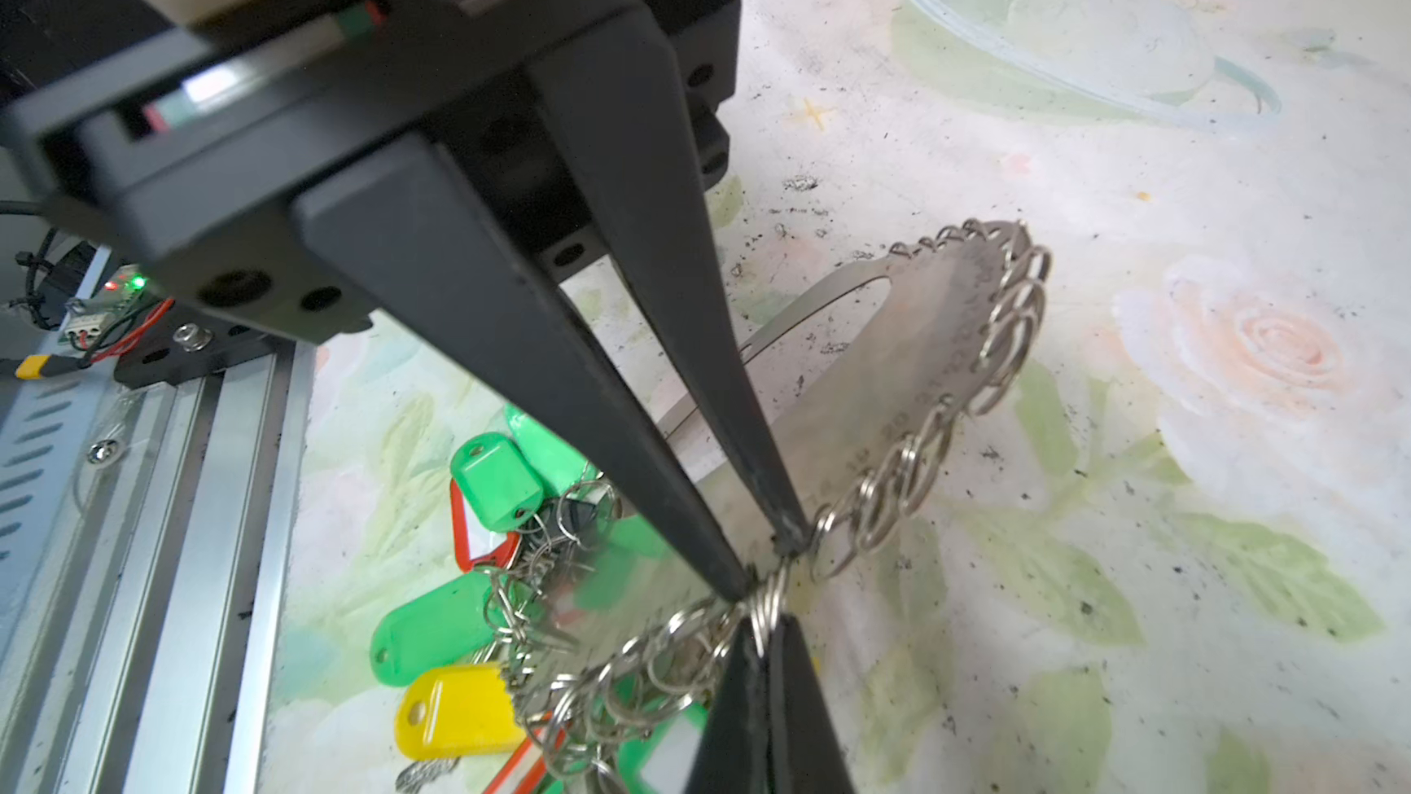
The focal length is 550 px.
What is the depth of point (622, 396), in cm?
8.3
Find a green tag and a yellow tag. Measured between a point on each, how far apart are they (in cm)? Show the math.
Green tag: pixel (436, 629), depth ≈ 17.0 cm
Yellow tag: pixel (458, 714), depth ≈ 15.7 cm
Difference across the image ≈ 2.2 cm
Depth difference = 17.0 - 15.7 = 1.3 cm
Straight-line distance = √(difference across the image² + depth difference²) = √(2.2² + 1.3²) = 2.6 cm
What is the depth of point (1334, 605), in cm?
16.9
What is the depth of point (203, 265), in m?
0.070
